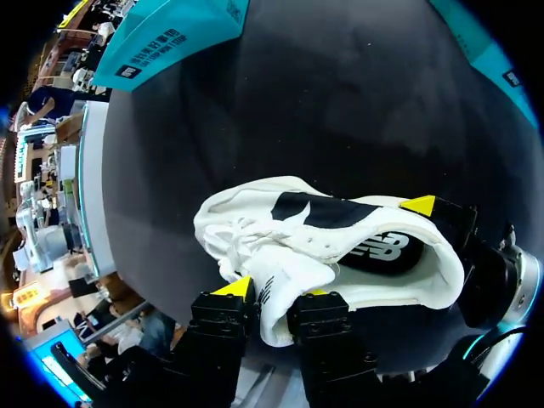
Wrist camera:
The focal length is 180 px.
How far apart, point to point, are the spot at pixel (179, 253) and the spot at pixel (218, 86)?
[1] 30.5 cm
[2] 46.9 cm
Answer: [1]
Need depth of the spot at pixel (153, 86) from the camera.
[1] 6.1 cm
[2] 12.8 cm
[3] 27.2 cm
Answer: [3]
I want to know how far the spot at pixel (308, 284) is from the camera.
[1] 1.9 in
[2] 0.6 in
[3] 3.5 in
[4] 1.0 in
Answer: [3]
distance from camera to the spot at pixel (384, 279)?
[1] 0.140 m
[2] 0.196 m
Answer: [1]
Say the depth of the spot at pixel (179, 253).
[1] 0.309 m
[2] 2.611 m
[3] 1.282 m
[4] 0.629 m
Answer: [1]
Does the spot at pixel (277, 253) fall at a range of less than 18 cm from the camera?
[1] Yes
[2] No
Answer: [1]
